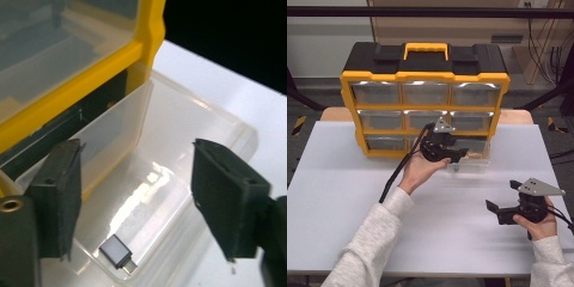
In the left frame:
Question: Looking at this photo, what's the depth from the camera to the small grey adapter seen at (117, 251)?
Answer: It's 17.4 centimetres away.

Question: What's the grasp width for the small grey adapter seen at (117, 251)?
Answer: 1.3 centimetres or so.

